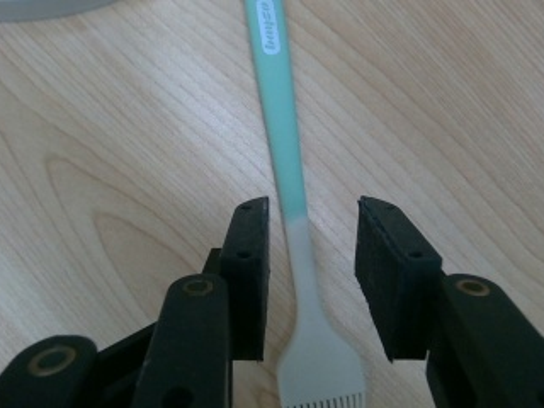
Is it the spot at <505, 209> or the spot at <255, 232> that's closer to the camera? The spot at <255, 232>
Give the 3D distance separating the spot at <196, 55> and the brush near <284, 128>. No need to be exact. 5 centimeters
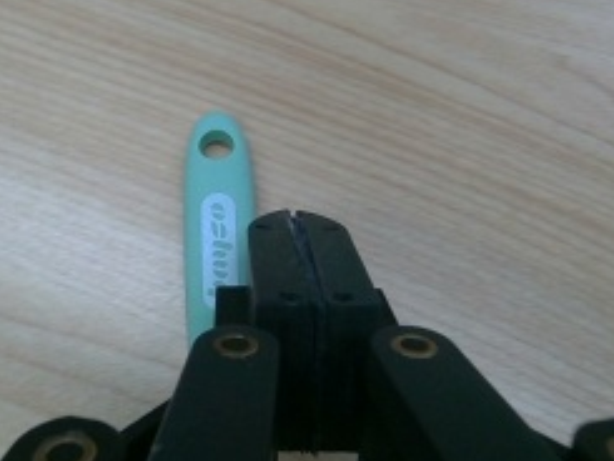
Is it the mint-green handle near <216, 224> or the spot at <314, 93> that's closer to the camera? The mint-green handle near <216, 224>
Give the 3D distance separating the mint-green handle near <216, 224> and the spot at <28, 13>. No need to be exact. 9 centimeters
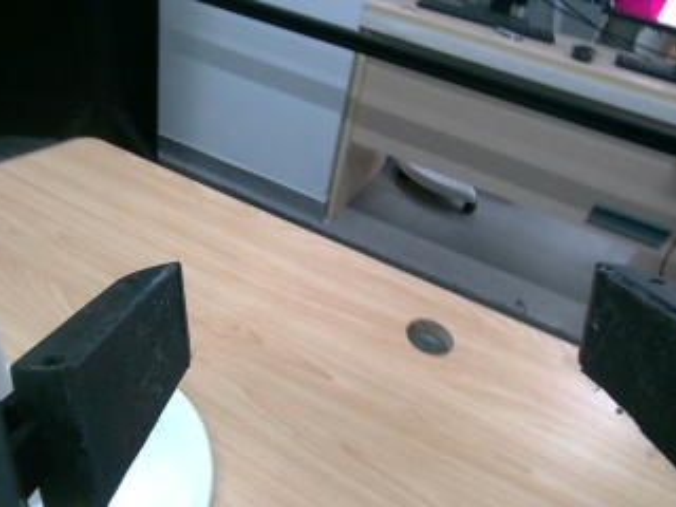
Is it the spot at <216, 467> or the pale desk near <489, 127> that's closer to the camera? The spot at <216, 467>
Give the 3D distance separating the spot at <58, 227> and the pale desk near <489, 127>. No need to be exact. 116 centimeters
